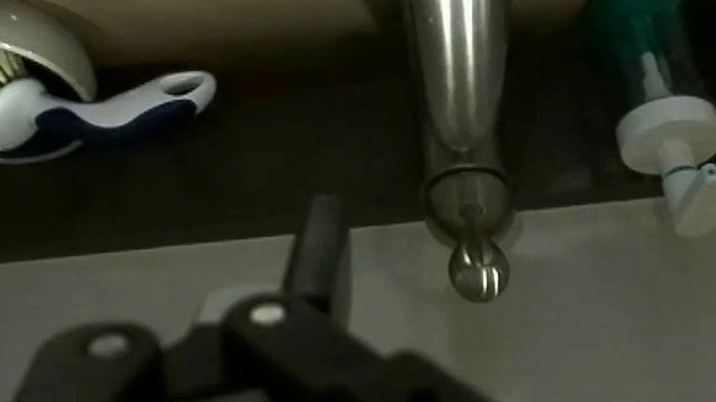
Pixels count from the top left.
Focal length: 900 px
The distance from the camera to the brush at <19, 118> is 21.9 inches.
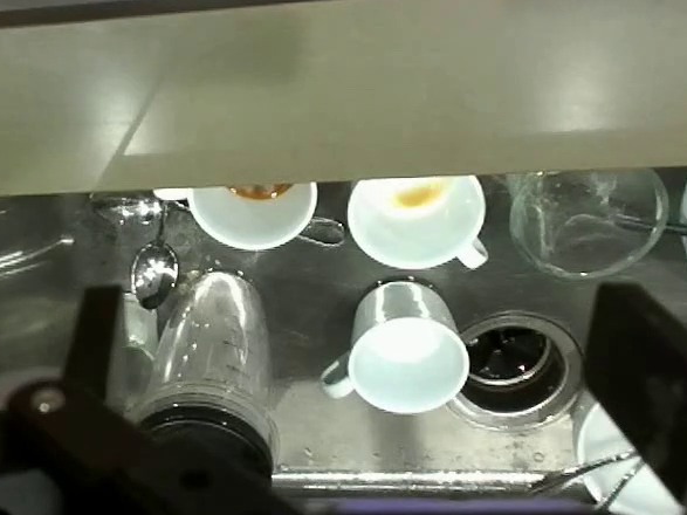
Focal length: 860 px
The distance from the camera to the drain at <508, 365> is 30.7 inches.
